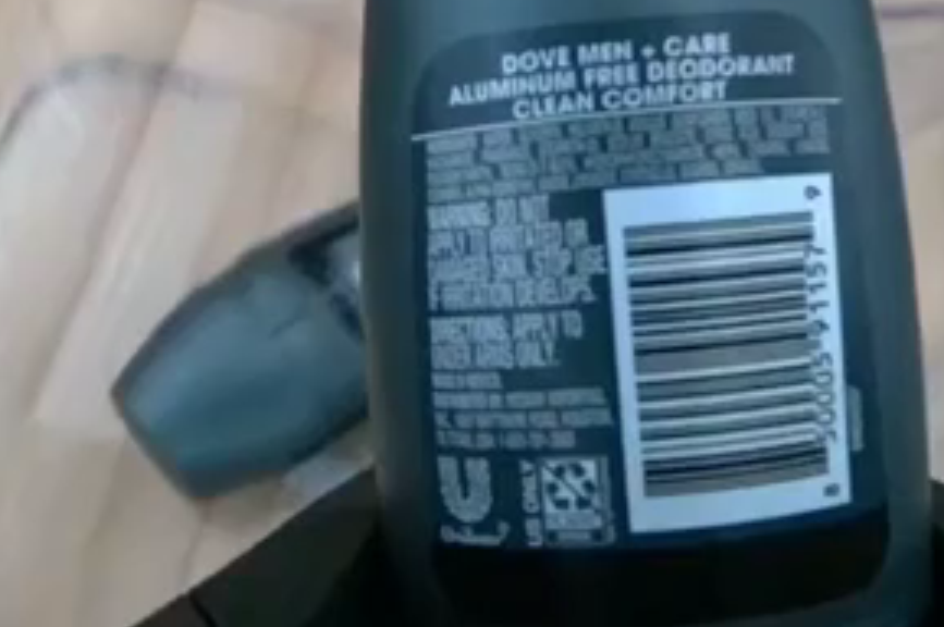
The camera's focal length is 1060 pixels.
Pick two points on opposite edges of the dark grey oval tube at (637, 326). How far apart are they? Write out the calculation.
Real span: about 4.0 cm
Edges: (367, 326), (916, 326)
Span in the image = 916 - 367 = 549 px
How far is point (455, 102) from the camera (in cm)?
7.3
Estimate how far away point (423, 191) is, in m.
0.074
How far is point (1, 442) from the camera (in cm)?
24.2
